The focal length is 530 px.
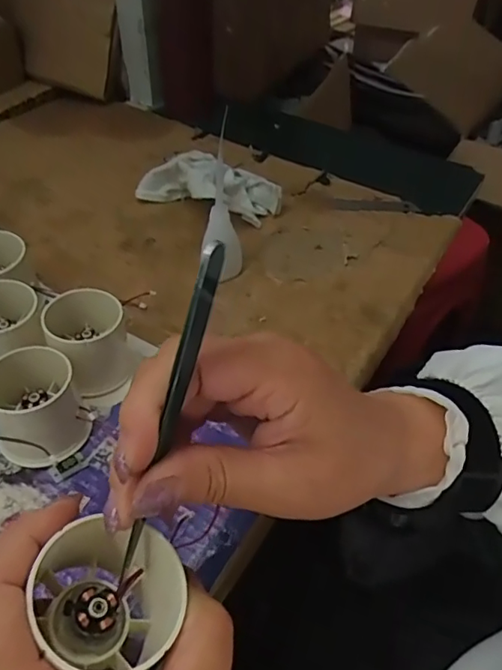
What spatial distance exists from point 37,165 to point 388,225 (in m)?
0.360

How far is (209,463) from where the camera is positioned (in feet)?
0.577

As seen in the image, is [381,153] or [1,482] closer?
[1,482]

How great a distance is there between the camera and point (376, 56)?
243.8 centimetres

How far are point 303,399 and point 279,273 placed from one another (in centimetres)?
28.8

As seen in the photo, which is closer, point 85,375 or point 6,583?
point 6,583

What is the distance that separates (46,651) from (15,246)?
1.013 ft

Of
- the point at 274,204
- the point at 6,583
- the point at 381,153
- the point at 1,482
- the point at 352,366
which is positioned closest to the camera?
the point at 6,583

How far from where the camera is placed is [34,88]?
68.5cm

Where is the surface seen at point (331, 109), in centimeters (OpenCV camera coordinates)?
(15.8, -44.1, 104.2)

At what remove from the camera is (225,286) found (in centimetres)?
45.0

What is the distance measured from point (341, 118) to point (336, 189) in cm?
60.3

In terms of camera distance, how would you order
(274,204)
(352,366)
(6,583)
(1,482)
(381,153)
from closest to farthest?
1. (6,583)
2. (1,482)
3. (352,366)
4. (274,204)
5. (381,153)

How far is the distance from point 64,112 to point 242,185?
284 mm

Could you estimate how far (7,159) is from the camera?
0.543 metres

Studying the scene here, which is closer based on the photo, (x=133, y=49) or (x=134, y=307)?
(x=134, y=307)

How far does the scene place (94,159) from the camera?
0.567 m

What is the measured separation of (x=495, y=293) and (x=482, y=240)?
1.249ft

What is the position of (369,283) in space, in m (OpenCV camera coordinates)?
(0.101, -0.044, 0.454)

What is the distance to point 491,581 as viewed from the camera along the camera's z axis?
320 mm

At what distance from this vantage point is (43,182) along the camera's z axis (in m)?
0.532

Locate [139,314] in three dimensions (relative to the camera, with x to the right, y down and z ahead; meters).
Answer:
(-0.087, -0.016, 0.415)

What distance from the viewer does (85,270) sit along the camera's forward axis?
0.448m
